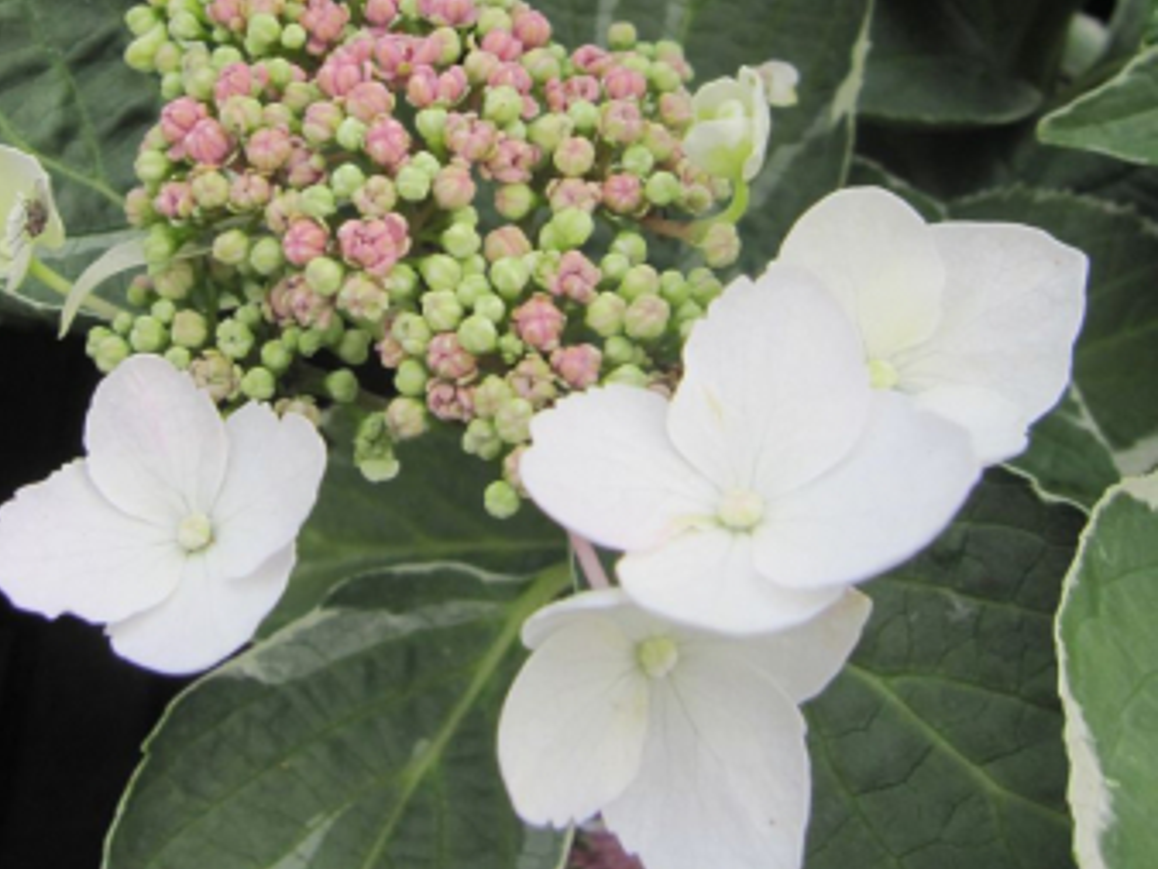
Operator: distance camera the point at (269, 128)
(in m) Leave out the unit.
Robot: 0.297
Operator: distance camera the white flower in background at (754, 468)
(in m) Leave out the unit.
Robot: 0.265
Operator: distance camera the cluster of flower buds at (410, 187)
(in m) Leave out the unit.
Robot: 0.292
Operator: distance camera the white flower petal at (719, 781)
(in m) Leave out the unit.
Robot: 0.273
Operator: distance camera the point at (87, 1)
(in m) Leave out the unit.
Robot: 0.339
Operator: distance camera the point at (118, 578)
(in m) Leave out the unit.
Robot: 0.282
